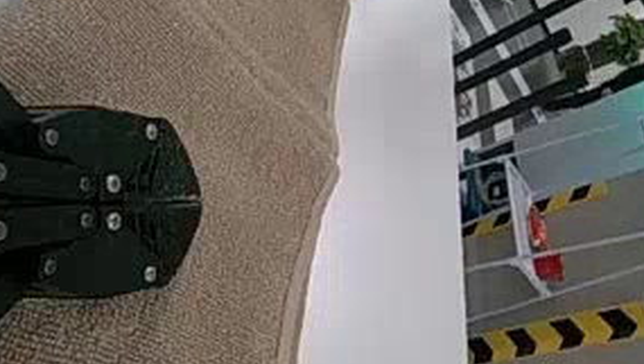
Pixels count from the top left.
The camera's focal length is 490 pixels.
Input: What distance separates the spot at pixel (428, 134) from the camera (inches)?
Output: 19.0 inches, roughly.
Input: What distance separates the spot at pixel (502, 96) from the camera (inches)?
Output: 195.7 inches, roughly.
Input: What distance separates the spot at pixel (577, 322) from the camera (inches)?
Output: 71.3 inches, roughly.
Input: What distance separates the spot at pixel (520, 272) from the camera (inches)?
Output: 81.4 inches, roughly.
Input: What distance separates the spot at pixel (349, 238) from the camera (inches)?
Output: 12.2 inches, roughly.
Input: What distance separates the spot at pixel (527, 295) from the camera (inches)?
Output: 78.5 inches, roughly.
